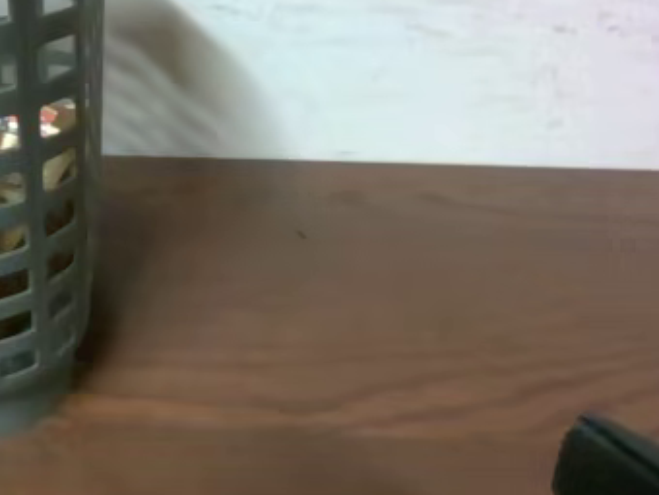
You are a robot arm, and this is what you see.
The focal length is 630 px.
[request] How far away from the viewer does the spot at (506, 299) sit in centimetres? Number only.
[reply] 45.5
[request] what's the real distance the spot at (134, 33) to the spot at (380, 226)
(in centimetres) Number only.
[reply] 28.0
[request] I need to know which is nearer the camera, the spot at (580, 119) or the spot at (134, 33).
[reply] spot at (134, 33)
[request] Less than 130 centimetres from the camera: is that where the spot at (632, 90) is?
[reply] Yep
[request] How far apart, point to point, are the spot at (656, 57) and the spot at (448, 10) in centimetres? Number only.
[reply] 19.5
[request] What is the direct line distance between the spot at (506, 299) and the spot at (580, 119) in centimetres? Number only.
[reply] 27.4
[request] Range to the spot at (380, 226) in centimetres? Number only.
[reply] 53.0
